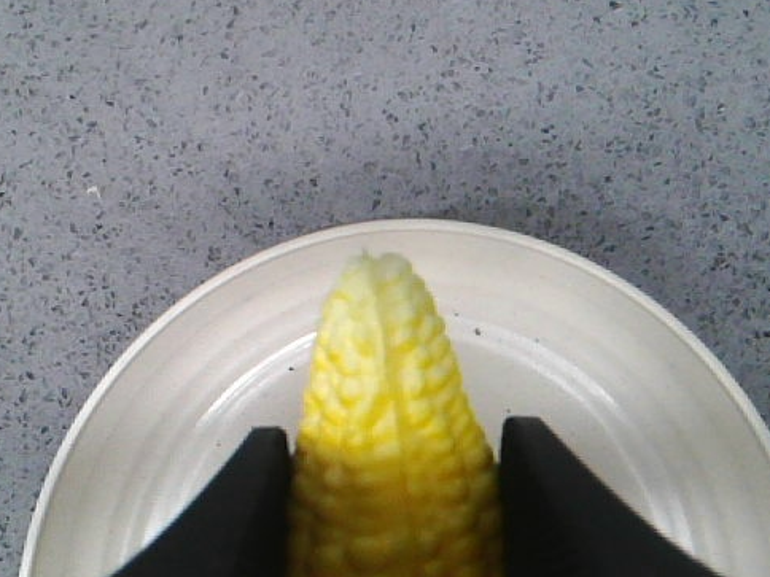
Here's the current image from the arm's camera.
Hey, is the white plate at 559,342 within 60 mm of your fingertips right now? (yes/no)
No.
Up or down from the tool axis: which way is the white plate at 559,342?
Down.
